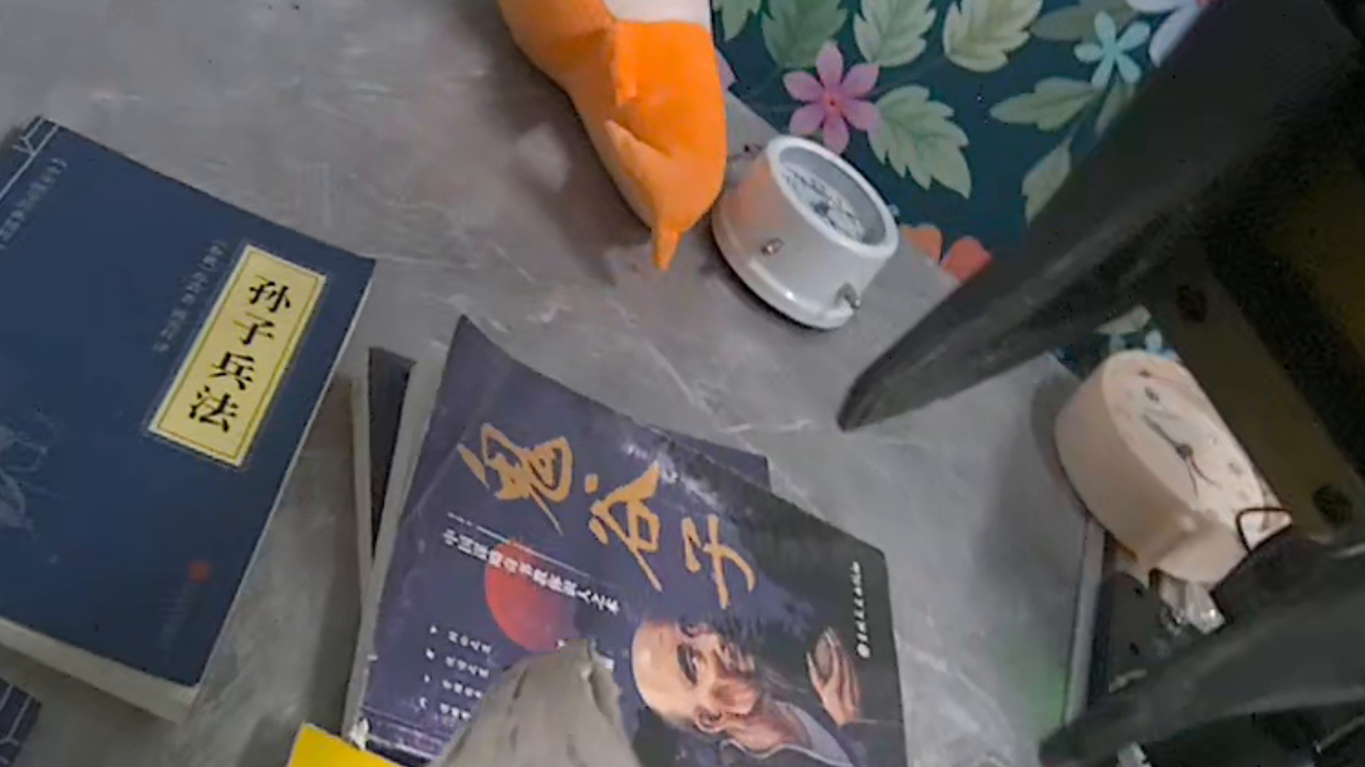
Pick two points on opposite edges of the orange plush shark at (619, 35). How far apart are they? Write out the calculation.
True size ≈ 8.8 cm
Endpoints: (526, 51), (708, 21)
Size in pixels = √((708 − 526)² + (51 − 21)²) = 184 px
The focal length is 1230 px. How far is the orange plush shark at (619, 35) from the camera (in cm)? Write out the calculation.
Depth = focal length × true size / size in pixels = 1230 × 8.8 / 184 = 58.8 cm
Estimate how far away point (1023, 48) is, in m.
0.708
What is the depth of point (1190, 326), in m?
0.219
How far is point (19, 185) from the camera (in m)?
0.418
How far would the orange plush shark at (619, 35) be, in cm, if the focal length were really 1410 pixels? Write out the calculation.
Depth = focal length × true size / size in pixels = 1410 × 8.8 / 184 = 67.4 cm
